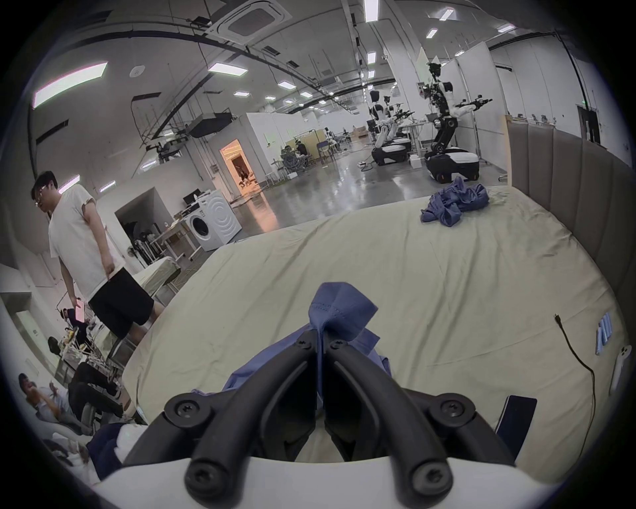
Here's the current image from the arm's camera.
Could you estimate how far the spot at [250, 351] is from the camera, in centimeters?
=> around 44.6 centimeters
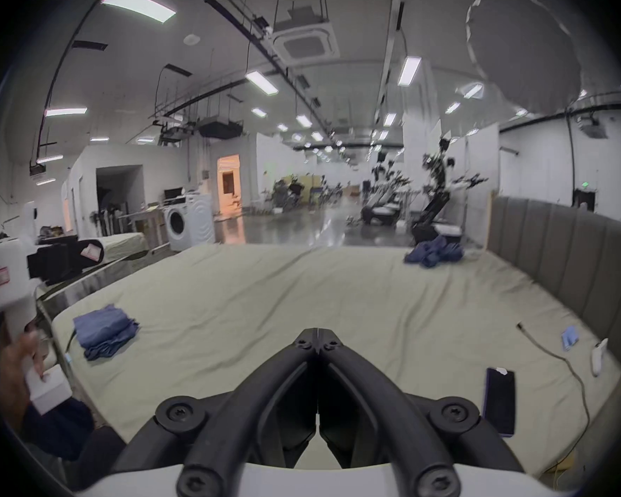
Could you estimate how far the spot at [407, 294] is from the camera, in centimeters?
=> around 58.7 centimeters
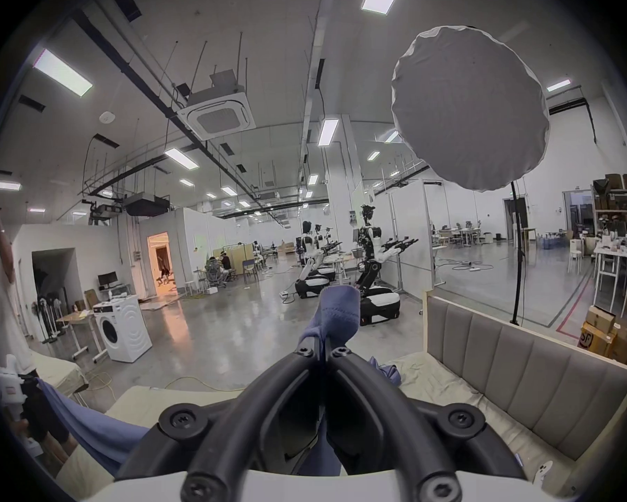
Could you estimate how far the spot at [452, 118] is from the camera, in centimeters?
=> around 65.0 centimeters
